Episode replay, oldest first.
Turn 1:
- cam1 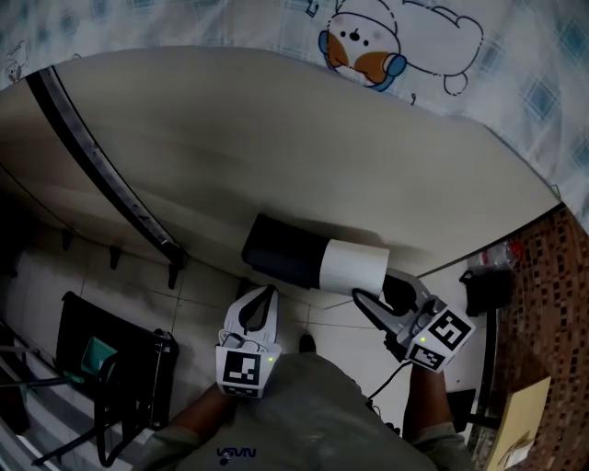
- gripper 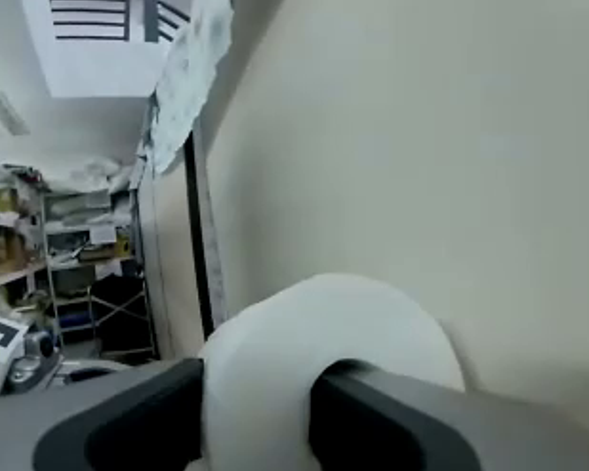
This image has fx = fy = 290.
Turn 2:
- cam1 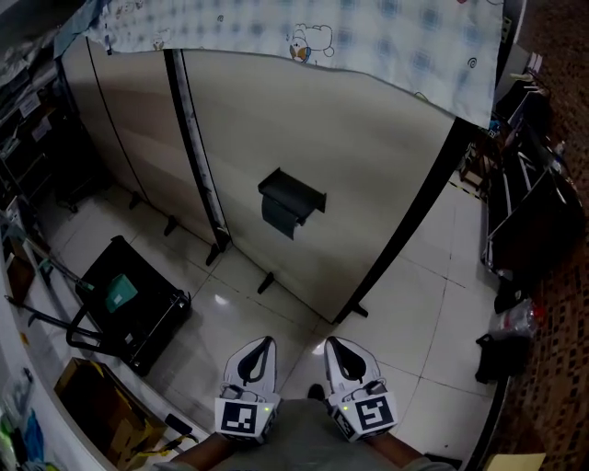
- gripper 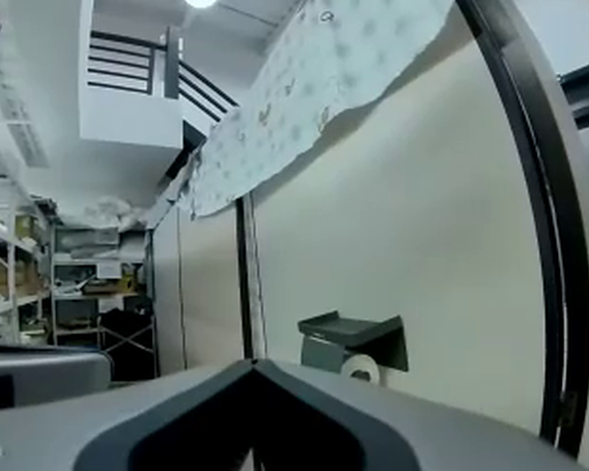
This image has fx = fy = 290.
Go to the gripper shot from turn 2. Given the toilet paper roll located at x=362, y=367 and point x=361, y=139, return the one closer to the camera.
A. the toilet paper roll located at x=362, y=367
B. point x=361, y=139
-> A
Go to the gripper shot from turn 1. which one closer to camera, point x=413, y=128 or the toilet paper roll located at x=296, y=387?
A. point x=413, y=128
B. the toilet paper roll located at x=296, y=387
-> B
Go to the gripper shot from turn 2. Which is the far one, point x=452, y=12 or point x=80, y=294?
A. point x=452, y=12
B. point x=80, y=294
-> B
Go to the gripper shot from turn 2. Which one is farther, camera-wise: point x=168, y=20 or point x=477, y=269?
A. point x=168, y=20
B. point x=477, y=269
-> A
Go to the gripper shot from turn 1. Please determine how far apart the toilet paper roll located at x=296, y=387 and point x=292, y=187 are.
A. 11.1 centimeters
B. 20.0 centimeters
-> B
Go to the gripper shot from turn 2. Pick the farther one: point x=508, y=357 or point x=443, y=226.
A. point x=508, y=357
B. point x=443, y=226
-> B
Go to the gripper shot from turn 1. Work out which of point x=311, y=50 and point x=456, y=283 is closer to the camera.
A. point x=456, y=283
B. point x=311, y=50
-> A
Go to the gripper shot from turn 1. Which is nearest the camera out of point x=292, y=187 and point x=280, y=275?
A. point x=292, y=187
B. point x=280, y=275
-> A
